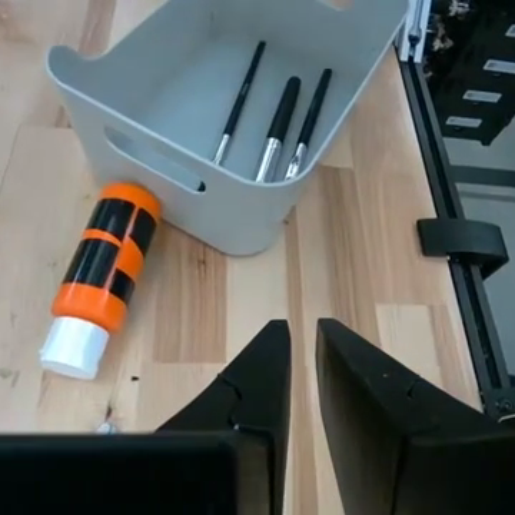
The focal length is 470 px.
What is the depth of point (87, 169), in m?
0.29
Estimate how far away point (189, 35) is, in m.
0.32
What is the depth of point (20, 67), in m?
0.32
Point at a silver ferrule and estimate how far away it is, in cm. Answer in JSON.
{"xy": [271, 152], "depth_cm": 30.2}
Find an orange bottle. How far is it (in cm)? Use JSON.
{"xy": [106, 266], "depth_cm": 22.3}
